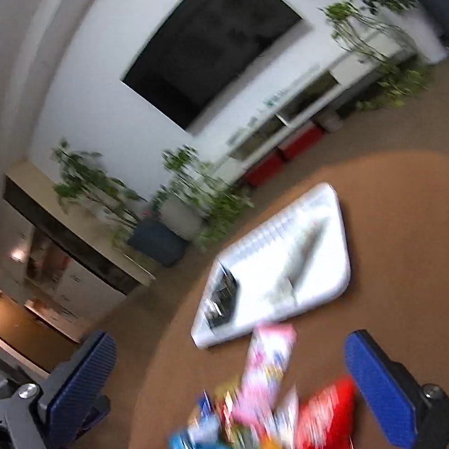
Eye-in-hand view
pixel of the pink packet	(265, 373)
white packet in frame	Yes.
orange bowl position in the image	Not in this picture.
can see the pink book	No.
